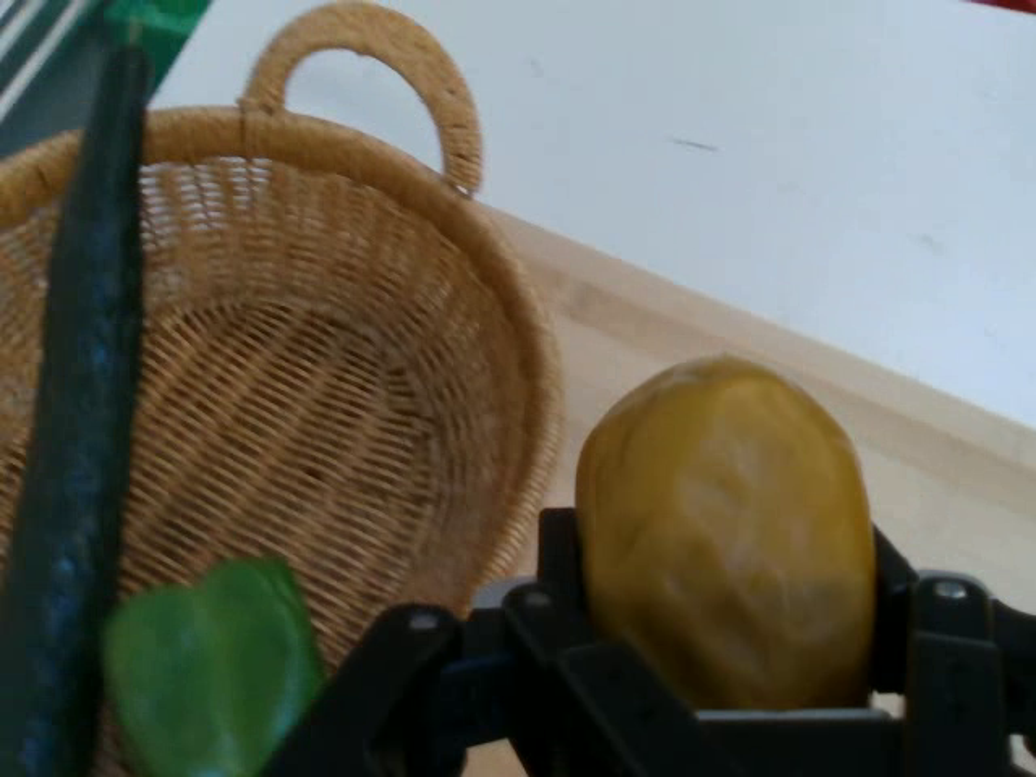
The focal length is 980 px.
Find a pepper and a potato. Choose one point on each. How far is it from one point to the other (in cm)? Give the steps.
Pepper: pixel (212, 664), depth ≈ 30.4 cm
Potato: pixel (730, 533), depth ≈ 14.4 cm
Difference across the image ≈ 14.1 cm
Depth difference = 30.4 - 14.4 = 16.0 cm
Distance = sqrt(difference across the image^2 + depth difference^2) = sqrt(14.1^2 + 16.0^2) = 21.3 cm
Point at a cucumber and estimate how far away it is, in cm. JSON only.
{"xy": [81, 423], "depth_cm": 35.5}
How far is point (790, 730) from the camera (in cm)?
11.1
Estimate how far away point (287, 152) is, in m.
0.422
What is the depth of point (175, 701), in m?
0.297
